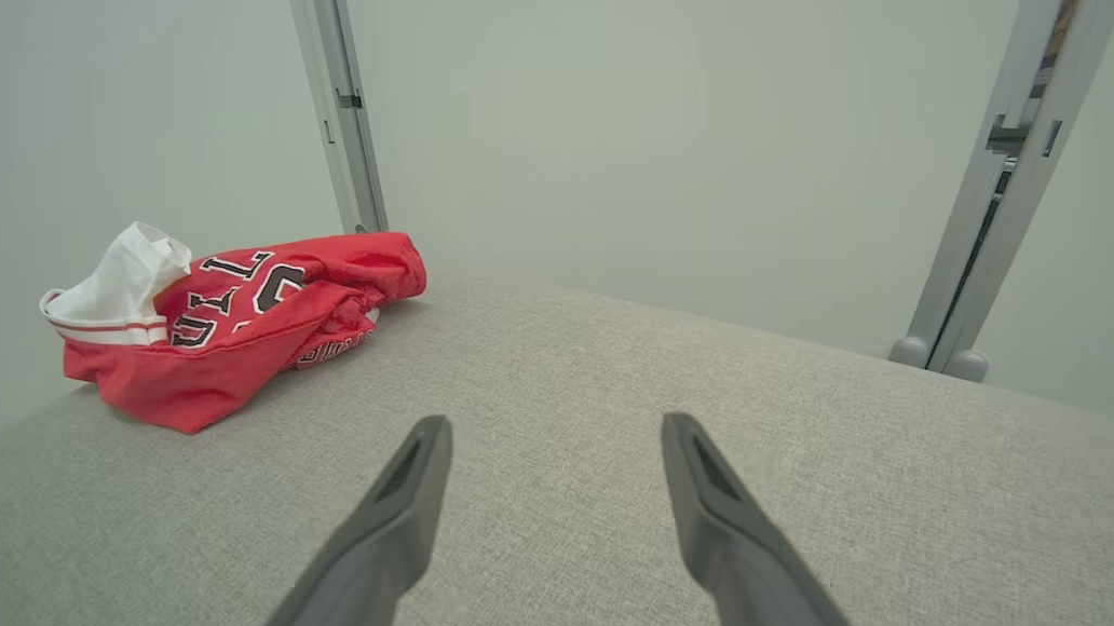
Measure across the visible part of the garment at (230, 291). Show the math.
Real size ≈ 22.5 cm
Endpoints: (73, 377), (333, 236)
Size in the image = √((333 − 73)² + (377 − 236)²) = 296 px
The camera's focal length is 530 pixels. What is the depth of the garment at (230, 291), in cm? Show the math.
Depth = focal length × real size / size in the image = 530 × 22.5 / 296 = 40.3 cm
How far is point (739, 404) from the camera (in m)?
0.339
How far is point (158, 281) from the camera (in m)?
0.355
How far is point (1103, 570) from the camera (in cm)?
22.5
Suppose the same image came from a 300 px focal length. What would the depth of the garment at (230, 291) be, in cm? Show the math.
Depth = focal length × real size / size in the image = 300 × 22.5 / 296 = 22.8 cm
